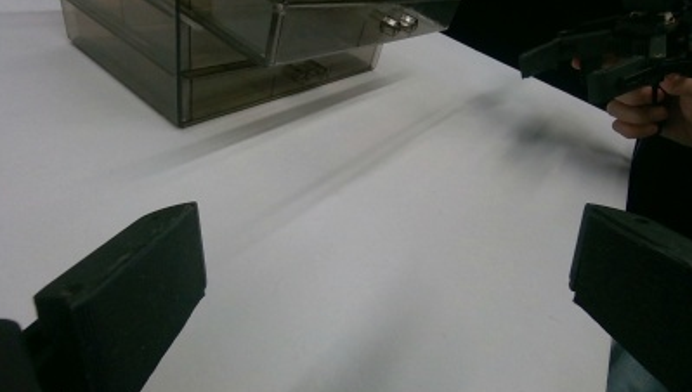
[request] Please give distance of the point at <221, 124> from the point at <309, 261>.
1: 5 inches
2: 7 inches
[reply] 1
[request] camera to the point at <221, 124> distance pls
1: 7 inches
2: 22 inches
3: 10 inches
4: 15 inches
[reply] 3
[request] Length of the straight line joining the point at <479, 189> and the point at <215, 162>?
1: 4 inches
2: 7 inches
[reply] 2
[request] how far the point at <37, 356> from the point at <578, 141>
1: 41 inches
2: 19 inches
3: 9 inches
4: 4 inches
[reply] 2
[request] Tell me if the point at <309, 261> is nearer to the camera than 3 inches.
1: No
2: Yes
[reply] 1
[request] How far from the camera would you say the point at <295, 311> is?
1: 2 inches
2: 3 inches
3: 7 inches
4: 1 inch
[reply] 3
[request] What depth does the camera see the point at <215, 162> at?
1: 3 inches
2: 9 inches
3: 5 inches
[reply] 2
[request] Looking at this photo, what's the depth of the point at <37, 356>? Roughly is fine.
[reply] 2 inches
